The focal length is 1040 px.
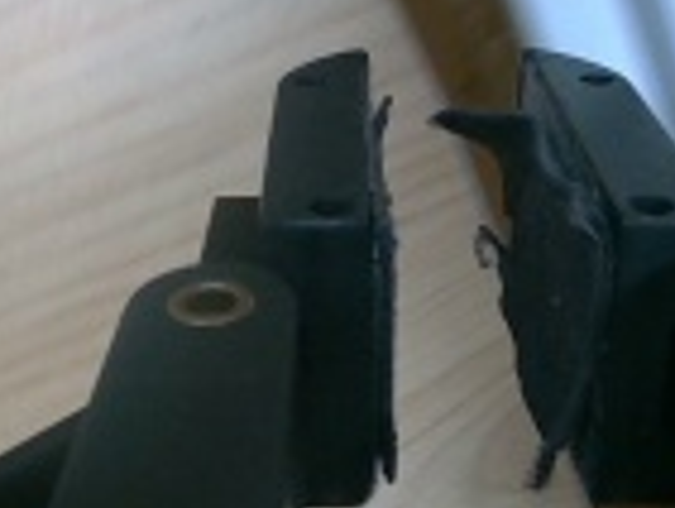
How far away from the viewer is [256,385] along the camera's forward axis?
0.234 feet

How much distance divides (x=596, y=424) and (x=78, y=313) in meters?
0.128

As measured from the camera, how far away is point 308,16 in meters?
0.186

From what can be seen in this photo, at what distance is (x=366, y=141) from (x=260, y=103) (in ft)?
0.311

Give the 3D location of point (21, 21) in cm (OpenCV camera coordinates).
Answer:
(-5.9, -4.4, 19.4)

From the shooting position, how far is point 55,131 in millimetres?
195

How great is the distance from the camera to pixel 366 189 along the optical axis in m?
0.088

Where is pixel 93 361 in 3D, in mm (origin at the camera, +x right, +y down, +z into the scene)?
(-45, 20, 197)

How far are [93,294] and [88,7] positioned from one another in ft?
0.176

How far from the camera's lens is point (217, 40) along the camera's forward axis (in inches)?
7.45

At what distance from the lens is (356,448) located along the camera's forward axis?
90 mm

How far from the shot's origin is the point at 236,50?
18.9cm

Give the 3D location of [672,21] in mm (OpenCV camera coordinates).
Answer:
(52, -36, 156)

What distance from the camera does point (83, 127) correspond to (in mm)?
194

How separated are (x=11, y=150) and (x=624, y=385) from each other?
14.2cm

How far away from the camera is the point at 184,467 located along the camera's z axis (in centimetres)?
6.5
